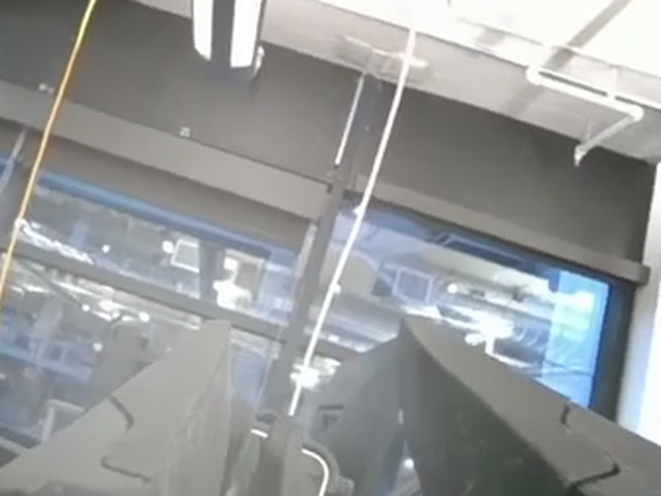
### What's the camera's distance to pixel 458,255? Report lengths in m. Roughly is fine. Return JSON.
{"value_m": 2.9}

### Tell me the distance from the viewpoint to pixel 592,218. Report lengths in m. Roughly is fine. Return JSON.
{"value_m": 2.9}

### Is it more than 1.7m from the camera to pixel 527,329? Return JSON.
{"value": true}

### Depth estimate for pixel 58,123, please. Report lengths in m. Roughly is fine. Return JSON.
{"value_m": 2.7}

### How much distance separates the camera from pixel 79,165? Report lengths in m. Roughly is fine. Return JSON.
{"value_m": 2.8}

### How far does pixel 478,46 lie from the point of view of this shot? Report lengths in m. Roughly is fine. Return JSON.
{"value_m": 2.5}

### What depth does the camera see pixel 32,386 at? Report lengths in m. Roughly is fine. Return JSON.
{"value_m": 2.7}

